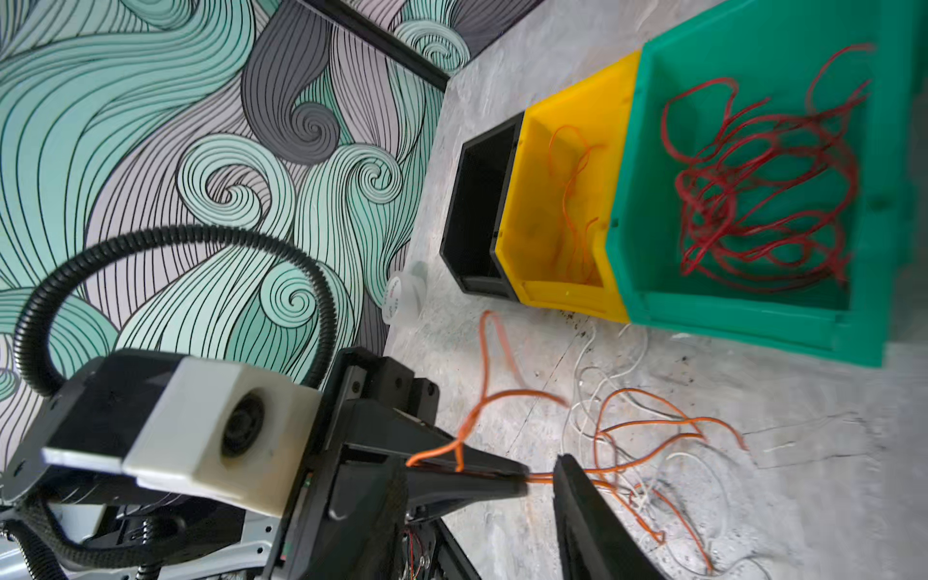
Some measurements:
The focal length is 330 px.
- To decrease the distance from the black bin at (487,153), which vertical direction in the image should the gripper take?
a: up
b: down
- a
- Toward the yellow bin at (552,258), does the black bin at (487,153) need to move up or down in the image?
a: down
b: up
- a
- to line up with the yellow bin at (552,258), should the gripper go left or right?
a: right
b: left
- a
- Does the gripper move away from the black bin at (487,153) when it travels right?
a: Yes
b: No
- b
